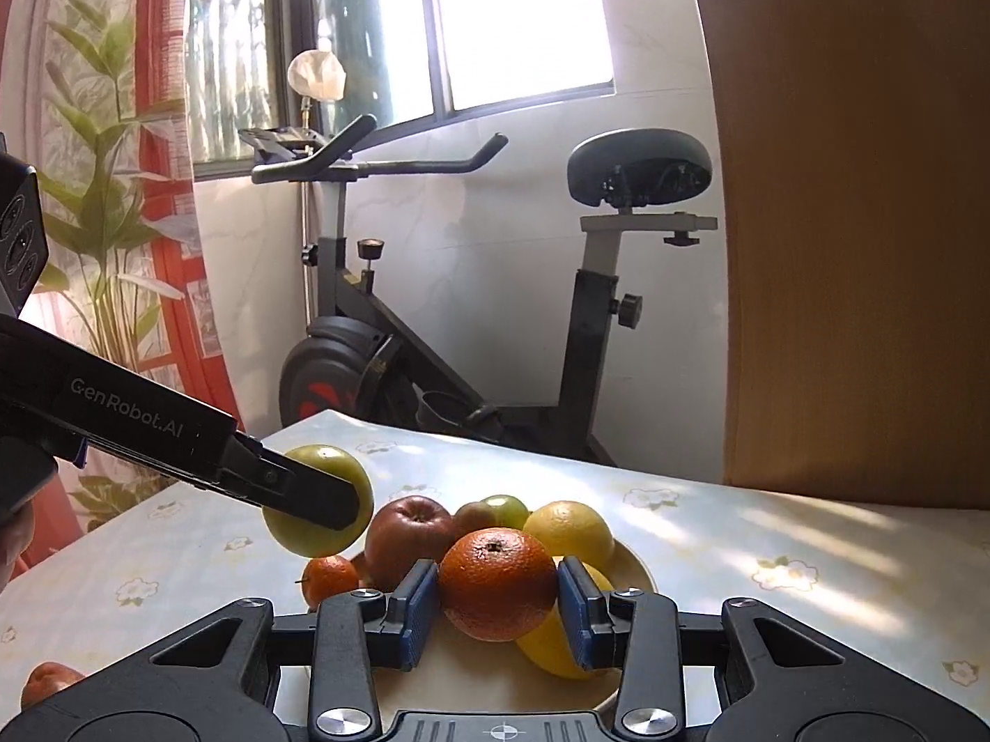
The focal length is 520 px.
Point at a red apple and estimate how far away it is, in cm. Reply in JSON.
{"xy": [407, 531], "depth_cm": 29.0}
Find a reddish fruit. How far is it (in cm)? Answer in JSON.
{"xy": [496, 584], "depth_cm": 13.2}
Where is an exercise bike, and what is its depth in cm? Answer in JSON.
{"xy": [361, 364], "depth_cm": 103.8}
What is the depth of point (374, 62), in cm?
119.6
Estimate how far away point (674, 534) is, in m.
0.35
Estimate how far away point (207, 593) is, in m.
0.34
